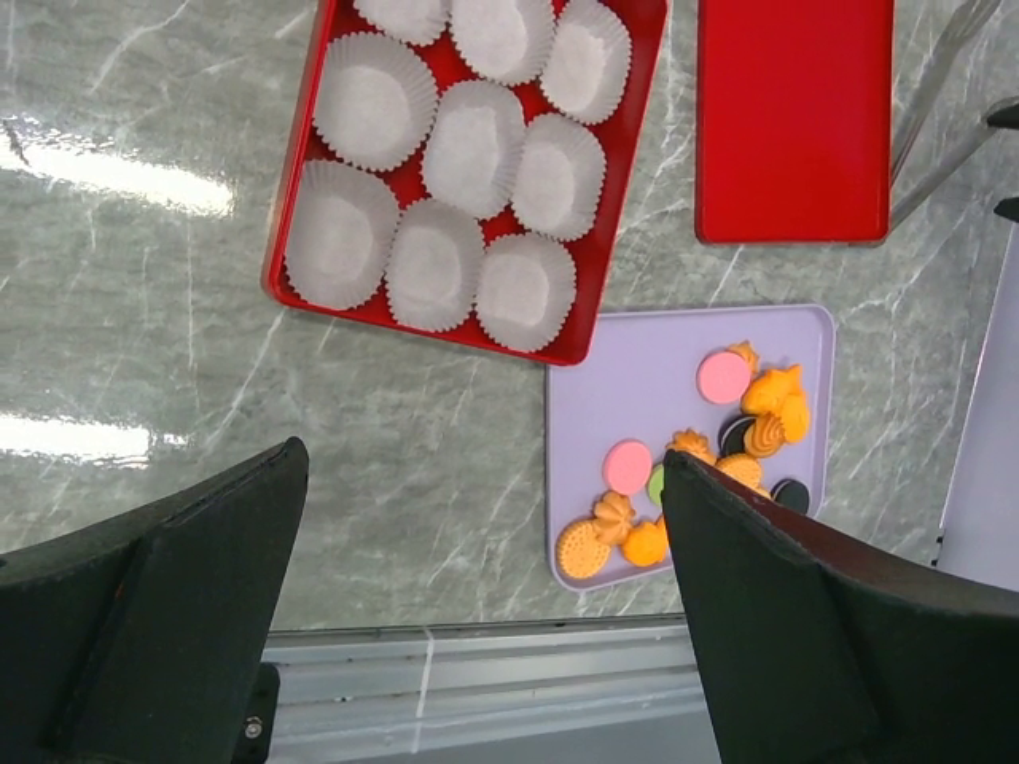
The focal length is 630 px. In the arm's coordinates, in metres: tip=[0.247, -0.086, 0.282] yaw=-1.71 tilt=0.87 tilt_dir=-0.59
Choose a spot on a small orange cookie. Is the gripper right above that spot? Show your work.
Small orange cookie: at (581, 556)
Where the gripper would land: (302, 364)
Offset right in the picture ≈ 0.205 m
Offset up in the picture ≈ -0.155 m
Picture right, in the arm's axes = (cos(yaw), sin(yaw)) = (cos(-1.71), sin(-1.71)) = (-0.139, -0.990)
Picture up, in the arm's axes = (-sin(yaw), cos(yaw)) = (0.990, -0.139)
Move = offset right × picture right + offset up × picture up = 0.205 × (-0.139, -0.990) + (-0.155) × (0.990, -0.139) = (-0.182, -0.181) m
Goal = tip + move = (0.247, -0.086) + (-0.182, -0.181) = (0.065, -0.267) m
Length of the move = √((-0.182)² + (-0.181)²) = 0.257 m
Lined up (within 0.02 m)? 0.257 ≥ 0.02, so no
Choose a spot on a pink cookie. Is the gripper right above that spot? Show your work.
Pink cookie: at (628, 465)
Where the gripper would land: (302, 364)
Offset right in the picture ≈ 0.249 m
Offset up in the picture ≈ -0.087 m
Picture right, in the arm's axes = (cos(yaw), sin(yaw)) = (cos(-1.71), sin(-1.71)) = (-0.139, -0.990)
Picture up, in the arm's axes = (-sin(yaw), cos(yaw)) = (0.990, -0.139)
Move = offset right × picture right + offset up × picture up = 0.249 × (-0.139, -0.990) + (-0.087) × (0.990, -0.139) = (-0.121, -0.234) m
Goal = tip + move = (0.247, -0.086) + (-0.121, -0.234) = (0.126, -0.320) m
Length of the move = √((-0.121)² + (-0.234)²) = 0.263 m
Lined up (within 0.02 m)? 0.263 ≥ 0.02, so no
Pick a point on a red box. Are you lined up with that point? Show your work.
Red box: at (624, 123)
Where the gripper would land: (302, 364)
Offset right in the picture ≈ 0.203 m
Offset up in the picture ≈ 0.161 m
Picture right, in the arm's axes = (cos(yaw), sin(yaw)) = (cos(-1.71), sin(-1.71)) = (-0.139, -0.990)
Picture up, in the arm's axes = (-sin(yaw), cos(yaw)) = (0.990, -0.139)
Move = offset right × picture right + offset up × picture up = 0.203 × (-0.139, -0.990) + 0.161 × (0.990, -0.139) = (0.131, -0.223) m
Goal = tip + move = (0.247, -0.086) + (0.131, -0.223) = (0.378, -0.309) m
Length of the move = √(0.131² + (-0.223)²) = 0.259 m
Lined up (within 0.02 m)? 0.259 ≥ 0.02, so no
